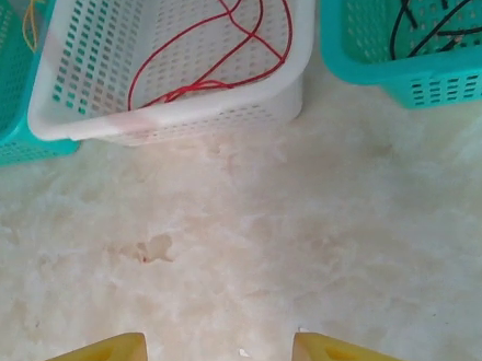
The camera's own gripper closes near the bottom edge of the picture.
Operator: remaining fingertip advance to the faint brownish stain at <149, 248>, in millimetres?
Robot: 276
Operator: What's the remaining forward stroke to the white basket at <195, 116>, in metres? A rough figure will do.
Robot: 0.23
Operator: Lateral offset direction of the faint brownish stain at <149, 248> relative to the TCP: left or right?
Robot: left
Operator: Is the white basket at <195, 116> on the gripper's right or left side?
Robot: left
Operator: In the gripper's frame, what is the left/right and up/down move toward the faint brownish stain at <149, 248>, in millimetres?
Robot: 63 left and 154 down
